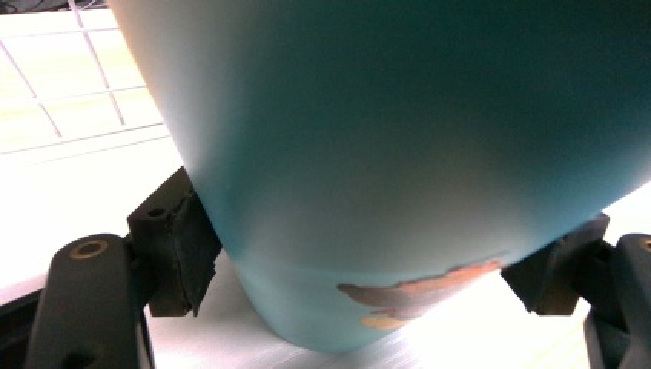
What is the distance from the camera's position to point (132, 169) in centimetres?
15.6

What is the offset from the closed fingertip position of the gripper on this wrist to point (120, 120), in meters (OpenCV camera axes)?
(-0.113, -0.029, 0.066)

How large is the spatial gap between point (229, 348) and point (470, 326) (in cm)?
9.2

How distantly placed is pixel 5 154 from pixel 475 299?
0.22 meters

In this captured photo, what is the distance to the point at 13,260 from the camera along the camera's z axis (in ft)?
0.40

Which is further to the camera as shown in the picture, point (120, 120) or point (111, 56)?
point (111, 56)

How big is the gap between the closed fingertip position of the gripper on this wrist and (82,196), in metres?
0.12

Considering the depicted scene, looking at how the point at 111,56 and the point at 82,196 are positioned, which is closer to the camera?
the point at 82,196

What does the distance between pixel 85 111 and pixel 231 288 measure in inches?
5.17

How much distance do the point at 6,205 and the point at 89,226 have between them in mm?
36

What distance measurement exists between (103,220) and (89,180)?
25mm

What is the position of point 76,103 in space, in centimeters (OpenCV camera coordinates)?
(-13.5, -4.4, 17.9)

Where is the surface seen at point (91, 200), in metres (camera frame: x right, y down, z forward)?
(-0.101, 0.007, 0.143)

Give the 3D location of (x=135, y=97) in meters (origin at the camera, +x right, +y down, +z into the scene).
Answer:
(-0.109, -0.050, 0.190)

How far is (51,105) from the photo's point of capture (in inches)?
6.92

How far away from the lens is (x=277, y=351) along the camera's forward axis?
0.12 meters

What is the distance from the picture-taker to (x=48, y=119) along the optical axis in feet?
0.54

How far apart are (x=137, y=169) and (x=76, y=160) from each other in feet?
0.09

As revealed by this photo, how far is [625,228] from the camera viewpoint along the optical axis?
18.2 cm

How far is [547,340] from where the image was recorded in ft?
0.44

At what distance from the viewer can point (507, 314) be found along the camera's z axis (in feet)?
0.45

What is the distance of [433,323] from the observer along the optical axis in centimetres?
12.9
